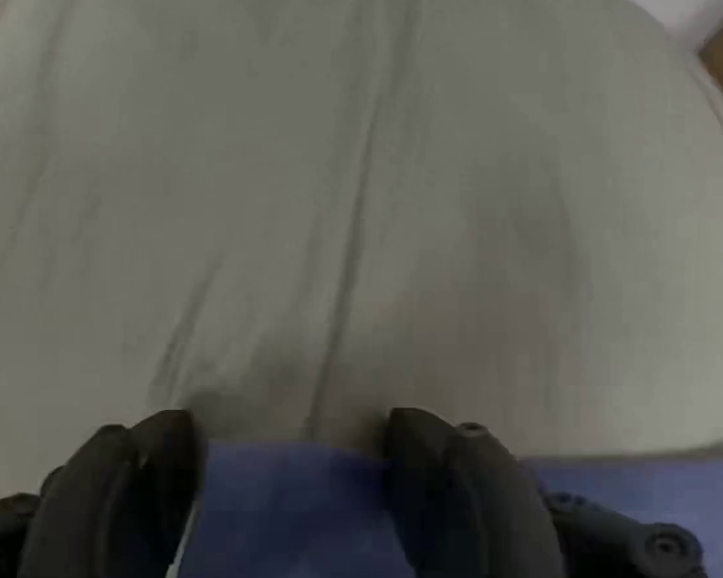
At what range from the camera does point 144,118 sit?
0.357ft

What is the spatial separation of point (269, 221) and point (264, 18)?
4.36 inches

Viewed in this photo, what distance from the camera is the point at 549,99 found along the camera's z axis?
0.17m

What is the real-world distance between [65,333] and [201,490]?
2.45 inches

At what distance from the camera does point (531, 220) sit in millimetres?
135

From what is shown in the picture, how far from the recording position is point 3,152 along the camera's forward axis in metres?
0.09

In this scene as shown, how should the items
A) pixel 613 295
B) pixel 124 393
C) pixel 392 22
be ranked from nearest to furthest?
pixel 124 393 < pixel 613 295 < pixel 392 22

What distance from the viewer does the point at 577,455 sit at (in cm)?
11.1

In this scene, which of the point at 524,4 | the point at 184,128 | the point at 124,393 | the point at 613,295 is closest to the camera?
the point at 124,393

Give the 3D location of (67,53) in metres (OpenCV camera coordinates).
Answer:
(-0.130, -0.109, 0.109)

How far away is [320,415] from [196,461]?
38 millimetres

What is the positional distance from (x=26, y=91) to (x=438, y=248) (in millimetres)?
184

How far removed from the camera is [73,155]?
0.10 meters

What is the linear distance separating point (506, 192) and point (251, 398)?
0.383 ft

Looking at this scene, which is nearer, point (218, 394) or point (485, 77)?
point (218, 394)

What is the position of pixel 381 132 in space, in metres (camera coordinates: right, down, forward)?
(0.009, -0.057, 0.130)

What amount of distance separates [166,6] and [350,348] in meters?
0.18

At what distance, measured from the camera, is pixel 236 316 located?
0.323 feet

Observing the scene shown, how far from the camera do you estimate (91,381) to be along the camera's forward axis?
82 mm

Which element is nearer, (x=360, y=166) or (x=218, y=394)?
(x=218, y=394)

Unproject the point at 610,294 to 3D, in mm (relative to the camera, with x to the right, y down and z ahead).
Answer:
(105, 4, 136)

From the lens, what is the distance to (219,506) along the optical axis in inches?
3.68

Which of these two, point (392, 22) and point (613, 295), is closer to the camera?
point (613, 295)
